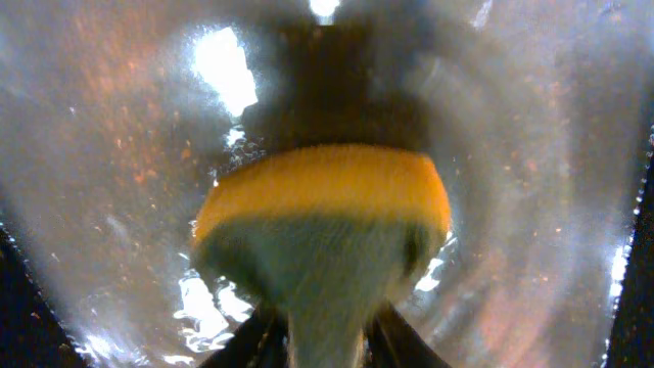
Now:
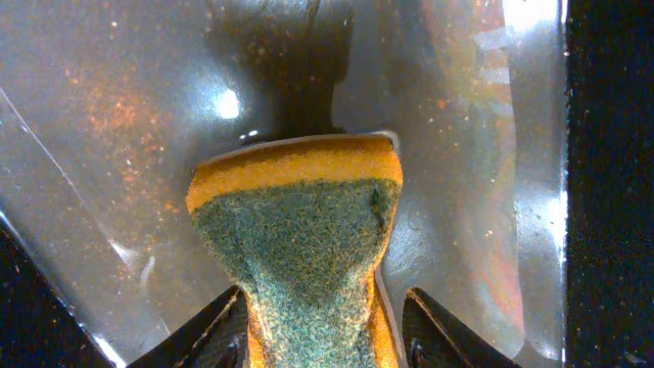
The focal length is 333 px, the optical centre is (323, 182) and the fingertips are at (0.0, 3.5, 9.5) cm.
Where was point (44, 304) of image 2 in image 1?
[24, 296]
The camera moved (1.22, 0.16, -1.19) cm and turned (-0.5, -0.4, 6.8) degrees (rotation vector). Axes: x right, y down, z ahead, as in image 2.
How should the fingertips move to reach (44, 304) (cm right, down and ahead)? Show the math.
In image 1: (24, 296)
Lens distortion: small
With the camera's turn undone = (24, 296) rotated by (0.5, 0.4, -6.8) degrees = (44, 326)
Disparity in y = 326 - 304 = 22 px
Pixels from centre = 326 - 182 = 144 px
Depth = (focal length * move down - pixels from centre * move ahead) / disparity = (333 * 0.16 - 144 * (-1.19)) / 22 = (53.28 - (-171.36)) / 22 = 224.64 / 22 = 10.2 cm
Right of the camera ~ -8.7 cm
Down from the camera ~ 3.8 cm
From the fingertips = (right, down, depth) - fingertips = (-8.7, 3.8, 10.2) - (0.0, 3.5, 9.5) = (-8.7, 0.3, 0.7) cm
Would closing now pinch that exact spot? no
